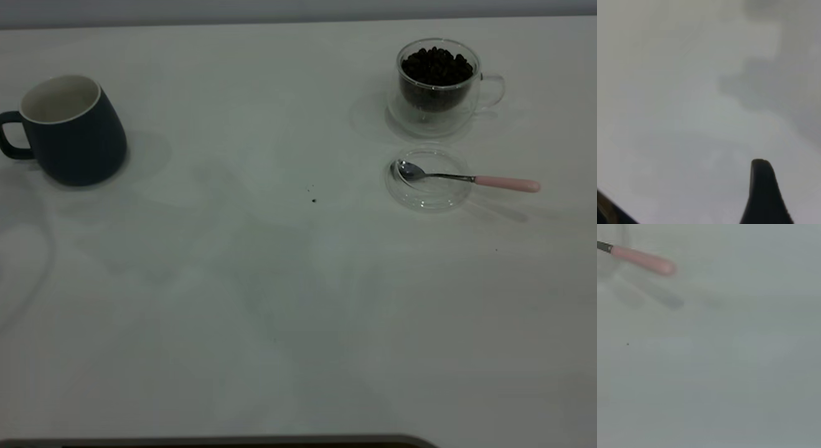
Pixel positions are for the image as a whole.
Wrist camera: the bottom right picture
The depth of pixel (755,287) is 54.3 cm.
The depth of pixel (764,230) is 56.9 cm.
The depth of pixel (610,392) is 50.2 cm.
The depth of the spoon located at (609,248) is 56.2 cm.
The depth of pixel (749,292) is 54.1 cm.
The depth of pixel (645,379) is 50.7 cm.
